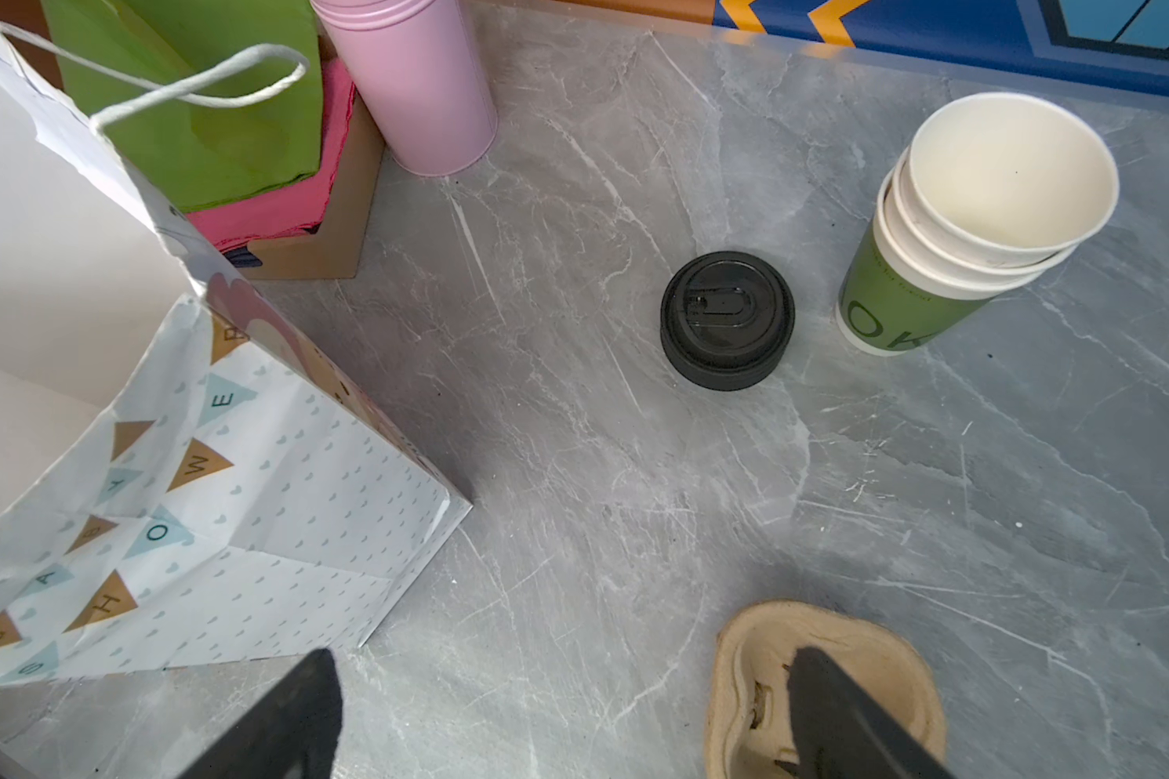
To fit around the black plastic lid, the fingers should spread 3.4 in.
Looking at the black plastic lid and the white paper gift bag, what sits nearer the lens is the white paper gift bag.
